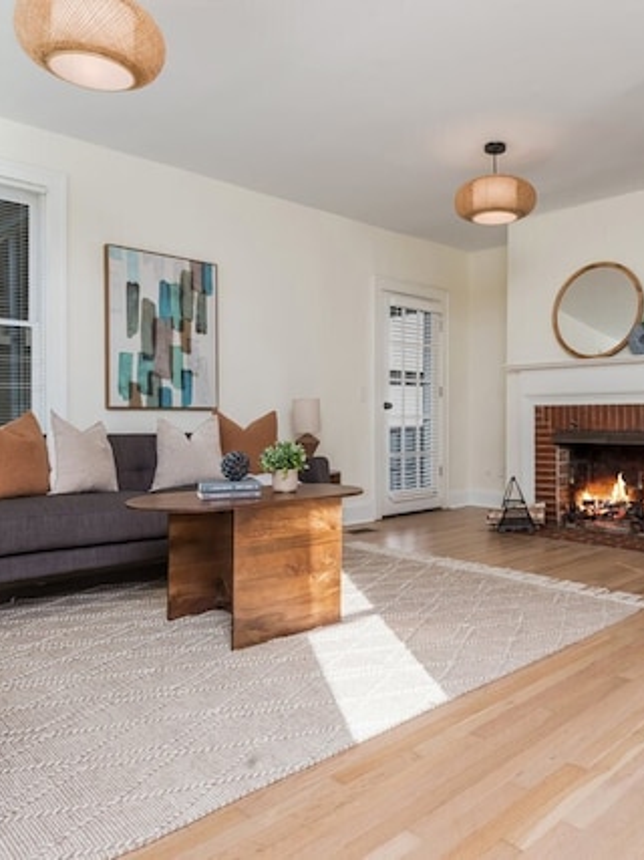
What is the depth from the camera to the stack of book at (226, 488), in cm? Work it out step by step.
Opposite edges: (196, 491), (263, 487)
Actual size across the line of sight: about 27.0 cm
Size in pixels = sqrt((263 - 196)^2 + (491 - 487)^2) = 67 px
Focal length: about 670 px
Depth = focal length * actual size / size in pixels = 670 * 27.0 / 67 = 270.0 cm
